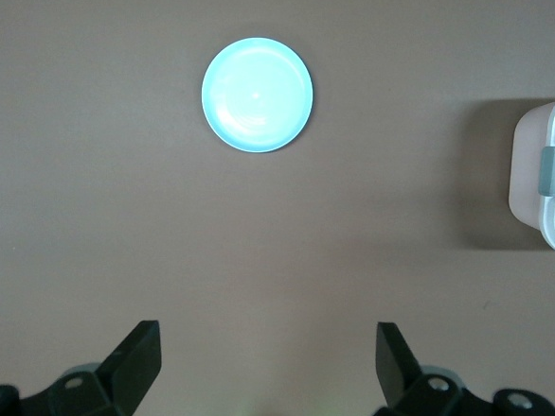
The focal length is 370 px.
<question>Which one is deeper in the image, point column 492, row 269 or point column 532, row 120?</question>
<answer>Point column 492, row 269.</answer>
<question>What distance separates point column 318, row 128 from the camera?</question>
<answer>62.4 centimeters.</answer>
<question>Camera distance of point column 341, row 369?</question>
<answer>69.1 centimeters.</answer>
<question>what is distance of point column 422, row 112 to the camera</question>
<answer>60.5 centimeters.</answer>
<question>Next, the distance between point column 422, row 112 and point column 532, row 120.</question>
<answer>16.0 centimeters.</answer>
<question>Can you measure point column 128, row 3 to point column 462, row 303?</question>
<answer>78.4 centimeters.</answer>
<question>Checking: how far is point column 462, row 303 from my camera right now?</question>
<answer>65.2 centimeters.</answer>
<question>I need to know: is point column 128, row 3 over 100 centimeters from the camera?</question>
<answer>No.</answer>
